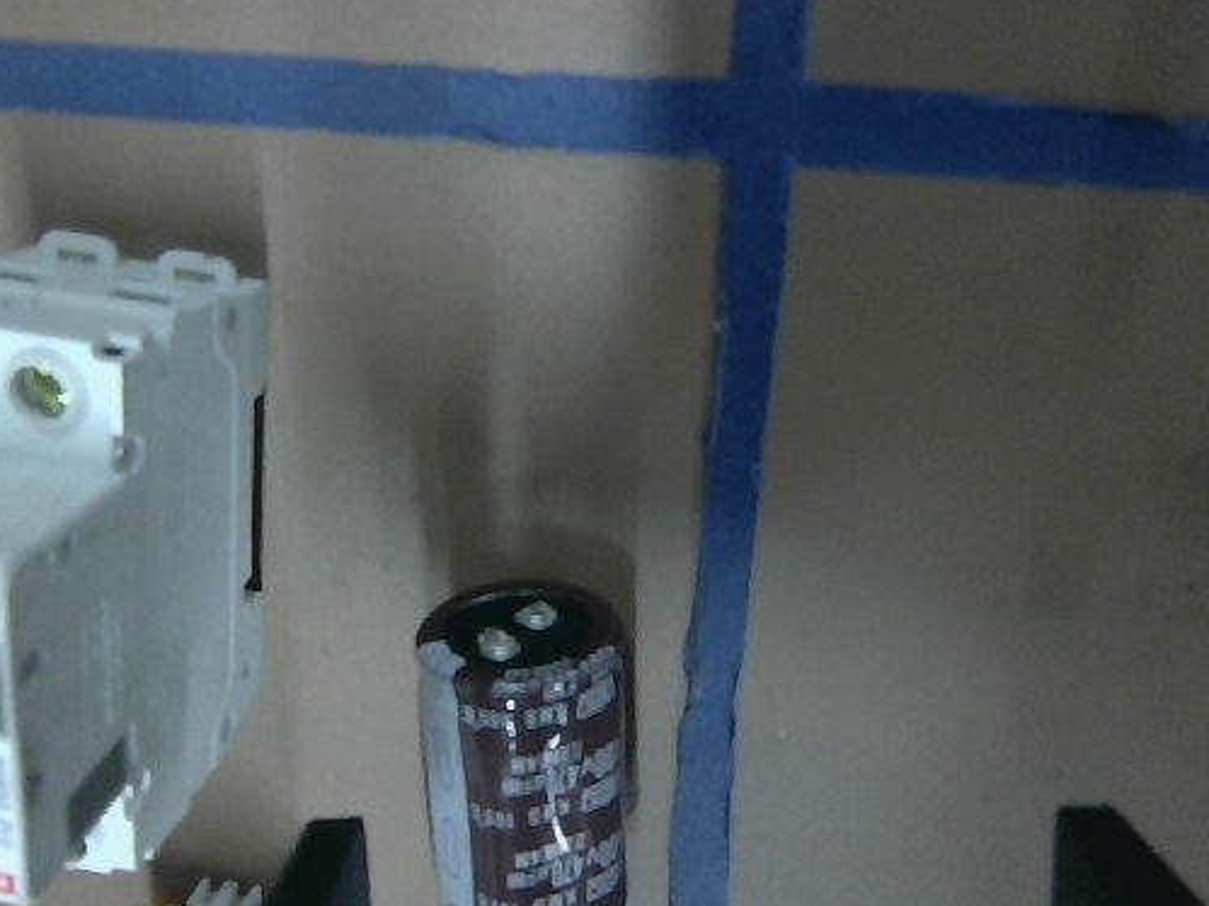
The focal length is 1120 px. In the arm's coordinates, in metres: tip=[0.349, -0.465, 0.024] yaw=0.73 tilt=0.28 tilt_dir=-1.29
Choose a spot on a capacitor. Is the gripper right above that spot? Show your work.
Capacitor: at (529, 771)
Spot straight below the gripper: (709, 722)
Gap right in the image ≈ -0.025 m
Gap up in the image ≈ 0.011 m, after correcting for the viewing angle (in raw pixels, the point is below the landing spot)
Image right, in the arm's axes = (cos(yaw), sin(yaw)) = (cos(0.73), sin(0.73)) = (0.745, 0.667)
Image up, in the arm's axes = (-sin(yaw), cos(yaw)) = (-0.667, 0.745)
Move = gap right × image right + gap up × image up = -0.025 × (0.745, 0.667) + 0.011 × (-0.667, 0.745) = (-0.026, -0.008) m
Goal = tip + move = (0.349, -0.465) + (-0.026, -0.008) = (0.323, -0.473) m
Length of the move = √((-0.026)² + (-0.008)²) = 0.027 m
Lined up (within 0.02 m)? 0.027 ≥ 0.02, so no
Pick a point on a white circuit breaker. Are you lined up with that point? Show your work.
White circuit breaker: at (30, 626)
Spot straight below the gripper: (709, 722)
Gap right in the image ≈ -0.071 m
Gap up in the image ≈ 0.050 m
Image right, in the arm's axes = (cos(yaw), sin(yaw)) = (cos(0.73), sin(0.73)) = (0.745, 0.667)
Image up, in the arm's axes = (-sin(yaw), cos(yaw)) = (-0.667, 0.745)
Move = gap right × image right + gap up × image up = -0.071 × (0.745, 0.667) + 0.050 × (-0.667, 0.745) = (-0.086, -0.010) m
Goal = tip + move = (0.349, -0.465) + (-0.086, -0.010) = (0.263, -0.475) m
Length of the move = √((-0.086)² + (-0.010)²) = 0.087 m
Lined up (within 0.02 m)? 0.087 ≥ 0.02, so no
